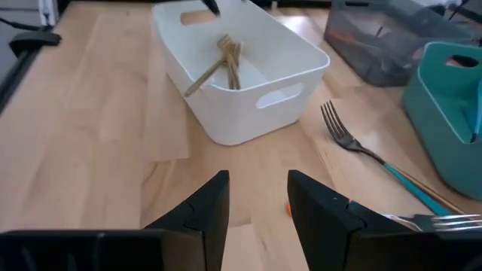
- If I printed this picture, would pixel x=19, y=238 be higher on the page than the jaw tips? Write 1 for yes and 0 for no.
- 0.
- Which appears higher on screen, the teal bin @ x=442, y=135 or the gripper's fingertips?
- The teal bin @ x=442, y=135 is higher in the image.
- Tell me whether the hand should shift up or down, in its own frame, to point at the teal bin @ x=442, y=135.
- The gripper should go down.
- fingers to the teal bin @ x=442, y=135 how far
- That's about 10.4 in.
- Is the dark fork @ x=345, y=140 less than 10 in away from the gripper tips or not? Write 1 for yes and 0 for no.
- 1
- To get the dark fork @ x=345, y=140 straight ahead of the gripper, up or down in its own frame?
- Move down.
